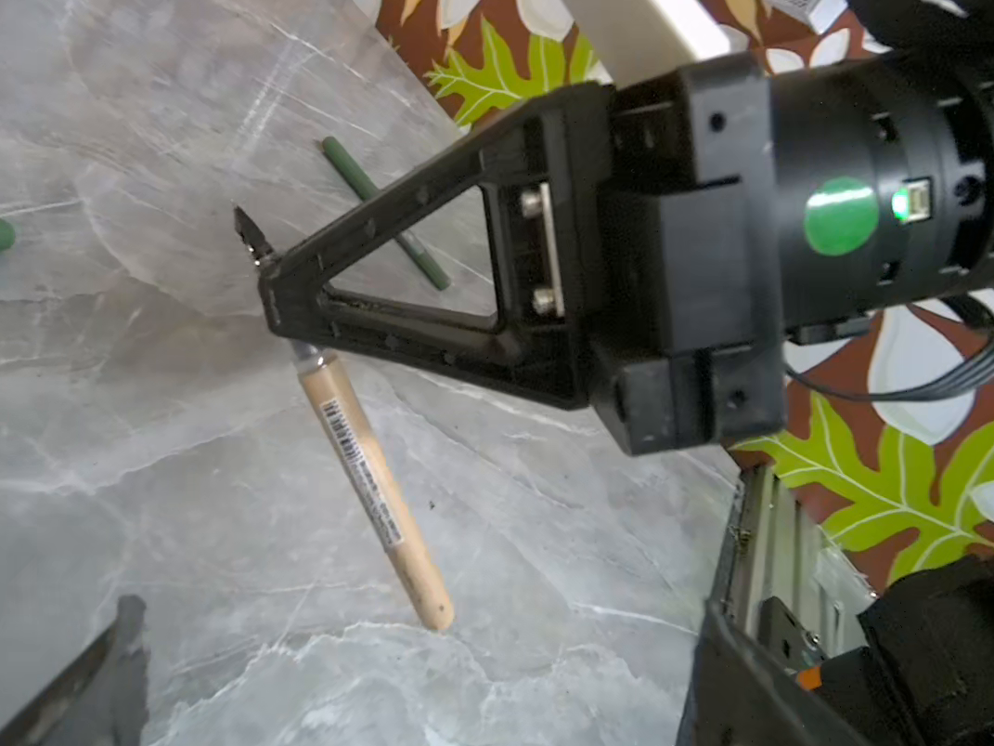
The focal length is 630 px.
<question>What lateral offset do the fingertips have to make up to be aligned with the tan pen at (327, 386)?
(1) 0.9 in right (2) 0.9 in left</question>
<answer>(2) 0.9 in left</answer>
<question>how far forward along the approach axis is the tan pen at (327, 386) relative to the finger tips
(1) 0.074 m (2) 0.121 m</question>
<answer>(1) 0.074 m</answer>
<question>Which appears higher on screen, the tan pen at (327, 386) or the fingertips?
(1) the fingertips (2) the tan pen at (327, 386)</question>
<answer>(2) the tan pen at (327, 386)</answer>
